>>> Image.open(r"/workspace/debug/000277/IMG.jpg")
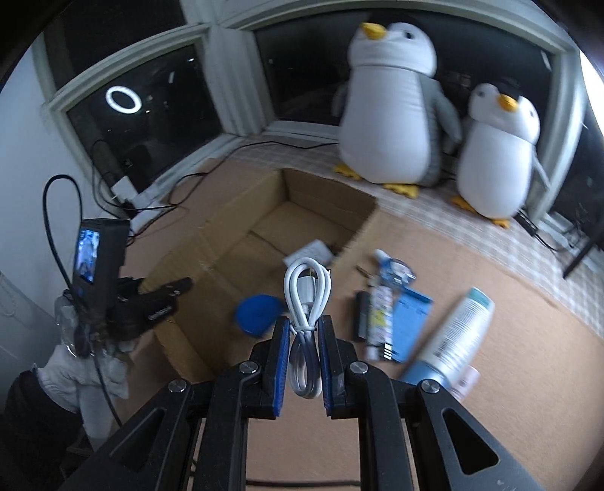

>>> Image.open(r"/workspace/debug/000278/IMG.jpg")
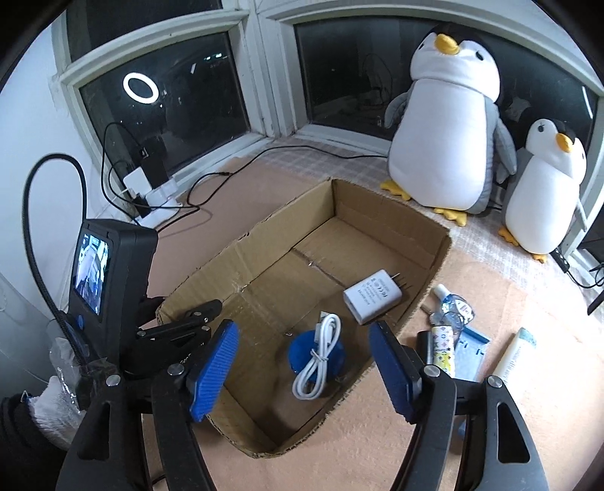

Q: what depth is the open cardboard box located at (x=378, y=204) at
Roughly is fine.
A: ~10 inches
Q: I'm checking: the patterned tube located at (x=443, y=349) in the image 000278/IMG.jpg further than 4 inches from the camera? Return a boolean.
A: true
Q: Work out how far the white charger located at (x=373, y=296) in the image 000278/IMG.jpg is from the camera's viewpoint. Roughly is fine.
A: ~8 inches
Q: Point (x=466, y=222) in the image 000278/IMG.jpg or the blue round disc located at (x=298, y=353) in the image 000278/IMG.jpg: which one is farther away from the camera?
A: point (x=466, y=222) in the image 000278/IMG.jpg
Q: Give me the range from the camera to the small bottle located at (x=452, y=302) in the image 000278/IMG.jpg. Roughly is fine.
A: ~8 inches
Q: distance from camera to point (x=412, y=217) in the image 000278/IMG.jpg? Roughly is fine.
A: ~9 inches
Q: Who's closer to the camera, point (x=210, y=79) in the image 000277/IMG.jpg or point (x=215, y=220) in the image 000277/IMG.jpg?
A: point (x=215, y=220) in the image 000277/IMG.jpg
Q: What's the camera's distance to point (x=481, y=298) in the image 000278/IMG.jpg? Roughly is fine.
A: ~8 inches
